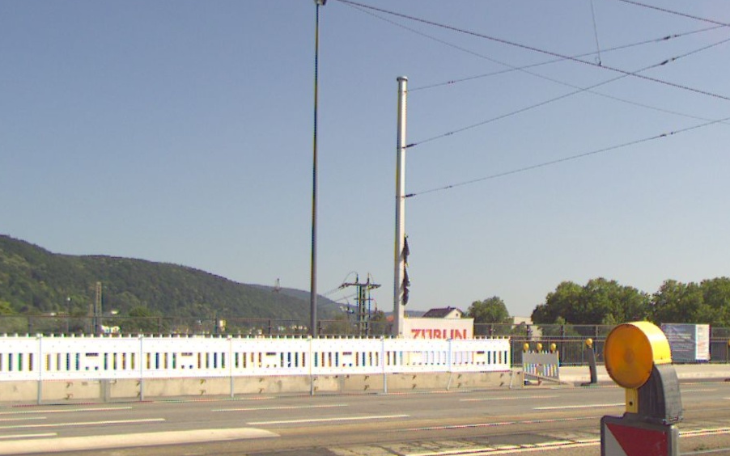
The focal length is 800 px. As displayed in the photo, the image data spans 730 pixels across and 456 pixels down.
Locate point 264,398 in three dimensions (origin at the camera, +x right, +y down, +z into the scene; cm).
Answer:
(-220, 355, 1715)

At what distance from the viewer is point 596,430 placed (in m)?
9.57

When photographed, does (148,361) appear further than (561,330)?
No

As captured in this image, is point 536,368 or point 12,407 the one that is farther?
point 536,368

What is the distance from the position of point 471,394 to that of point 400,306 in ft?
29.3

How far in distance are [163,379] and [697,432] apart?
1279 centimetres

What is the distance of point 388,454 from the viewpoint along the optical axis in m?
7.56

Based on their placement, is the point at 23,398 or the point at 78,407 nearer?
the point at 78,407

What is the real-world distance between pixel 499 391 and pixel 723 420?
857 centimetres

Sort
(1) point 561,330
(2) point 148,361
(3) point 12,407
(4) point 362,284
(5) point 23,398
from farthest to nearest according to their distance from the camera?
(4) point 362,284 → (1) point 561,330 → (2) point 148,361 → (5) point 23,398 → (3) point 12,407

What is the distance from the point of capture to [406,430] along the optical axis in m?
9.69

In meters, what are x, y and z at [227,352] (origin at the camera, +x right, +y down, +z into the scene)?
(-3.40, 2.95, 19.62)

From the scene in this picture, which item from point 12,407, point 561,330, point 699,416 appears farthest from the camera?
point 561,330

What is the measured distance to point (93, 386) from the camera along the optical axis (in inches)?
701

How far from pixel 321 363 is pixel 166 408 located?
6.77 meters

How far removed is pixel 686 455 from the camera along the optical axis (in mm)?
7647

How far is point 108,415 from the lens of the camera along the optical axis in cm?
1326

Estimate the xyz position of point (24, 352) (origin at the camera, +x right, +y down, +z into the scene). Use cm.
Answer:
(-737, 262, 1740)

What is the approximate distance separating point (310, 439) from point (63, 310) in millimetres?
19106

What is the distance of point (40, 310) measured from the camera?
83.2 ft

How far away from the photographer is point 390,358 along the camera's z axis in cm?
2171

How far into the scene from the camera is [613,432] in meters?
9.07

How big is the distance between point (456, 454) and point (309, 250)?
17647 millimetres
